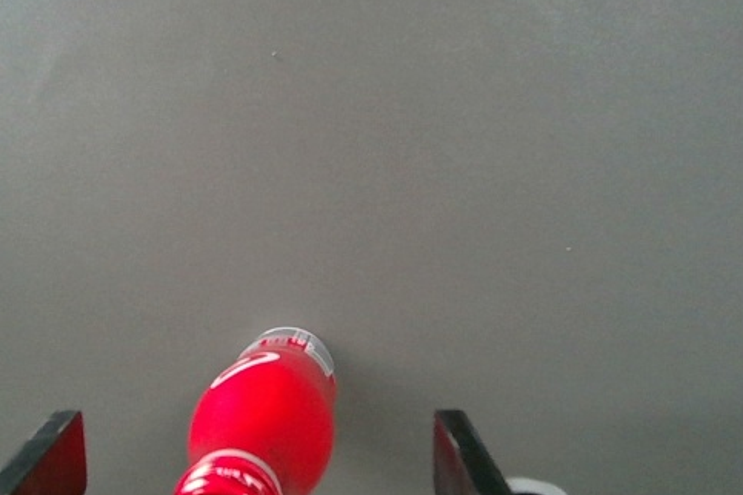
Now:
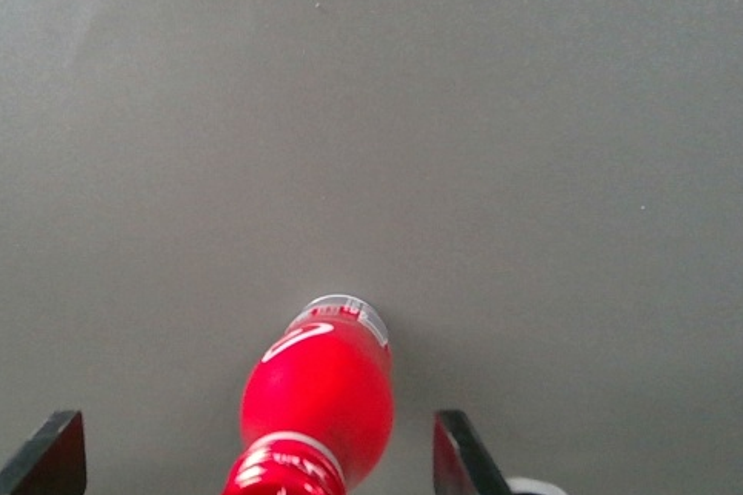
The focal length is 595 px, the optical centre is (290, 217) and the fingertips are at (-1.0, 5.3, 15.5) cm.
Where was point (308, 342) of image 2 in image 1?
[254, 369]
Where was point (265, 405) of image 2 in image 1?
[211, 426]
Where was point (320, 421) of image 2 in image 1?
[262, 441]
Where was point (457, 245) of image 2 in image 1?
[401, 281]
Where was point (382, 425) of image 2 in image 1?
[321, 448]
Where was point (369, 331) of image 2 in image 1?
[315, 361]
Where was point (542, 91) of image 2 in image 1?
[479, 139]
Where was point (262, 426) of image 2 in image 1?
[208, 445]
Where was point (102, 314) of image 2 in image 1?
[55, 344]
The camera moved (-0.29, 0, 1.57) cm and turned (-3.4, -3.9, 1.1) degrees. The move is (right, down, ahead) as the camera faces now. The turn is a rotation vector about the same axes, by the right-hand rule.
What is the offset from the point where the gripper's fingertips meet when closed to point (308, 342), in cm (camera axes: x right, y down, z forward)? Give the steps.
Match in image 1: (254, 369)
Lens distortion: small, but the point shifts too little to triangulate reliably
Depth ≈ 18.8 cm
Right of the camera = (x − centre x) × depth ÷ focal length = (308 − 290) × 18.8 ÷ 595 = 0.6 cm
Down from the camera = (y − centre y) × depth ÷ focal length = (342 − 217) × 18.8 ÷ 595 = 3.9 cm
Offset = (right, down, depth) − fingertips = (0.6, 3.9, 18.8) − (-1.0, 5.3, 15.5) = (1.6, -1.4, 3.3) cm
Between the fingers? no
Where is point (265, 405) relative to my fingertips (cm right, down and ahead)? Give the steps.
Match in image 1: (211, 426)
Lens distortion: small
With the camera's turn undone = (211, 426) rotated by (3.4, 3.9, -1.1) degrees = (257, 387)
Disparity in y = 387 − 405 = -18 px
Pixels from centre = 387 − 217 = 170 px
Depth = (focal length × move down − pixels from centre × move ahead) ÷ disparity = (595 × 0 − 170 × 1.57) ÷ (-18) = (0 − 266.9) ÷ (-18) = -266.9 ÷ (-18) = 14.8 cm
Right of the camera = (x − centre x) × depth ÷ focal length = (265 − 290) × 14.8 ÷ 595 = -0.6 cm
Down from the camera = (y − centre y) × depth ÷ focal length = (405 − 217) × 14.8 ÷ 595 = 4.7 cm
Offset = (right, down, depth) − fingertips = (-0.6, 4.7, 14.8) − (-1.0, 5.3, 15.5) = (0.4, -0.6, -0.7) cm
Between the fingers? yes
